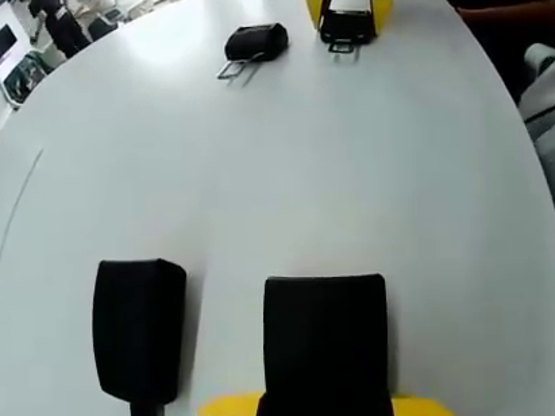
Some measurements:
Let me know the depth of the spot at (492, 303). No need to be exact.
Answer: ~11 cm
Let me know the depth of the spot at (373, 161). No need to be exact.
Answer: ~17 cm
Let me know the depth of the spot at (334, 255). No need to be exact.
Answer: ~14 cm
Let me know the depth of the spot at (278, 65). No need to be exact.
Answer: ~24 cm
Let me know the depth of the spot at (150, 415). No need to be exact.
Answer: ~12 cm
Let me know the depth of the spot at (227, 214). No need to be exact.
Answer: ~17 cm
